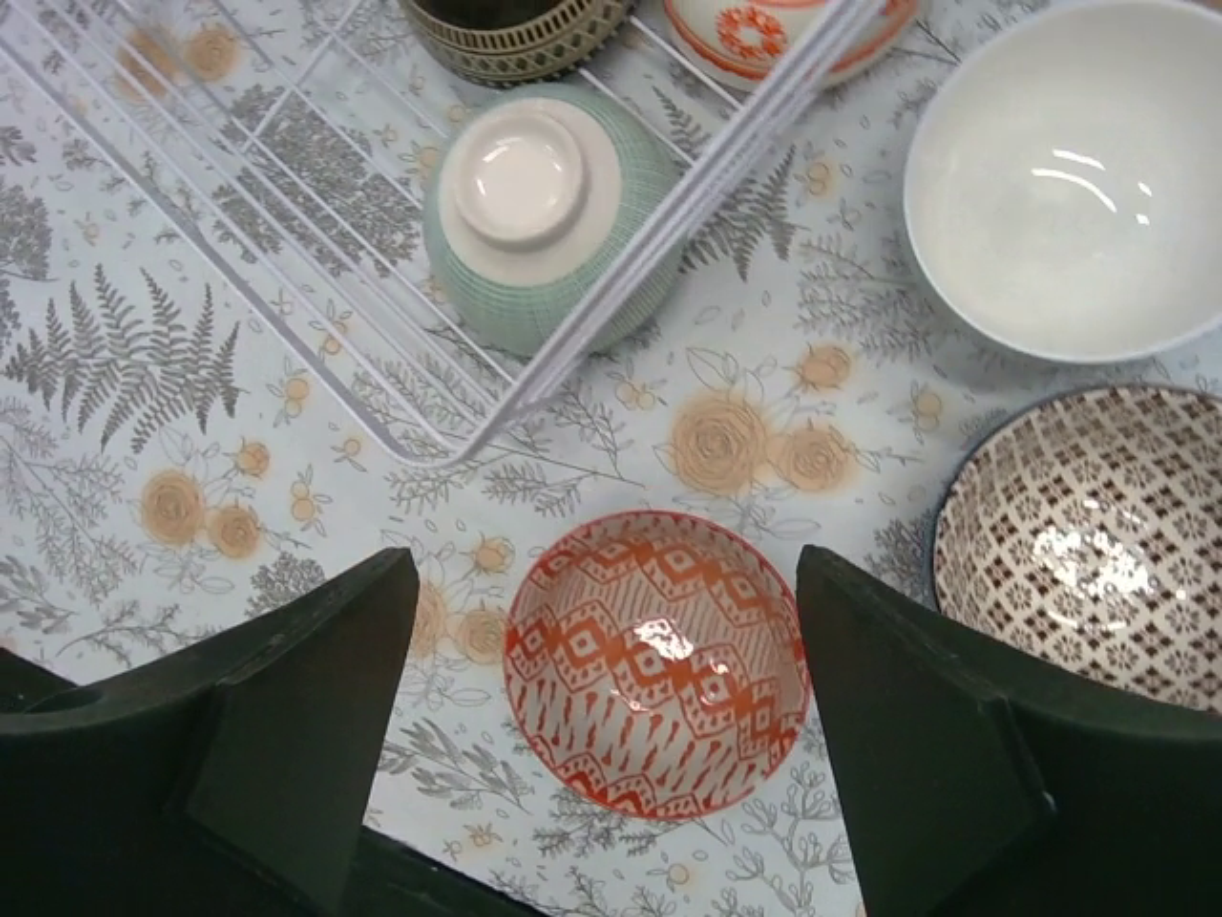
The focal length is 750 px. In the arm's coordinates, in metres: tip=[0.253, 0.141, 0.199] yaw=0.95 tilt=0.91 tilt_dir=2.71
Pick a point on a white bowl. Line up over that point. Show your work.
White bowl: at (1062, 176)
Going straight down, the gripper lands at: (695, 525)
Offset right in the image ≈ 0.140 m
Offset up in the image ≈ 0.137 m
Image right, in the arm's axes = (cos(yaw), sin(yaw)) = (cos(0.95), sin(0.95)) = (0.582, 0.813)
Image up, in the arm's axes = (-sin(yaw), cos(yaw)) = (-0.813, 0.582)
Move = offset right * image right + offset up * image up = 0.140 * (0.582, 0.813) + 0.137 * (-0.813, 0.582) = (-0.030, 0.194) m
New position = tip + move = (0.253, 0.141) + (-0.030, 0.194) = (0.223, 0.335) m
Distance to move = sqrt((-0.030)^2 + 0.194^2) = 0.196 m
Lined up already (within 0.02 m)? 0.196 >= 0.02, so no
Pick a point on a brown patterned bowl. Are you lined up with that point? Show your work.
Brown patterned bowl: at (1079, 524)
Going straight down, the gripper lands at: (695, 525)
Offset right in the image ≈ 0.141 m
Offset up in the image ≈ 0.000 m
Image right, in the arm's axes = (cos(yaw), sin(yaw)) = (cos(0.95), sin(0.95)) = (0.582, 0.813)
Image up, in the arm's axes = (-sin(yaw), cos(yaw)) = (-0.813, 0.582)
Move = offset right * image right + offset up * image up = 0.141 * (0.582, 0.813) + 0.000 * (-0.813, 0.582) = (0.082, 0.115) m
New position = tip + move = (0.253, 0.141) + (0.082, 0.115) = (0.335, 0.256) m
Distance to move = sqrt(0.082^2 + 0.115^2) = 0.141 m
Lined up (within 0.02 m)? 0.141 >= 0.02, so no
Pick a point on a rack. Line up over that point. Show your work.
Rack: at (298, 230)
Going straight down, the gripper lands at: (695, 525)
Offset right in the image ≈ -0.207 m
Offset up in the image ≈ 0.143 m
Image right, in the arm's axes = (cos(yaw), sin(yaw)) = (cos(0.95), sin(0.95)) = (0.582, 0.813)
Image up, in the arm's axes = (-sin(yaw), cos(yaw)) = (-0.813, 0.582)
Move = offset right * image right + offset up * image up = -0.207 * (0.582, 0.813) + 0.143 * (-0.813, 0.582) = (-0.237, -0.085) m
New position = tip + move = (0.253, 0.141) + (-0.237, -0.085) = (0.016, 0.056) m
Distance to move = sqrt((-0.237)^2 + (-0.085)^2) = 0.252 m
Lined up already (within 0.02 m)? 0.252 >= 0.02, so no
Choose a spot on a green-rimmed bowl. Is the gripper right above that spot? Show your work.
Green-rimmed bowl: at (541, 191)
Going straight down, the gripper lands at: (695, 525)
Offset right in the image ≈ -0.049 m
Offset up in the image ≈ 0.117 m
Image right, in the arm's axes = (cos(yaw), sin(yaw)) = (cos(0.95), sin(0.95)) = (0.582, 0.813)
Image up, in the arm's axes = (-sin(yaw), cos(yaw)) = (-0.813, 0.582)
Move = offset right * image right + offset up * image up = -0.049 * (0.582, 0.813) + 0.117 * (-0.813, 0.582) = (-0.124, 0.028) m
New position = tip + move = (0.253, 0.141) + (-0.124, 0.028) = (0.129, 0.169) m
Distance to move = sqrt((-0.124)^2 + 0.028^2) = 0.127 m
Lined up (within 0.02 m)? 0.127 >= 0.02, so no
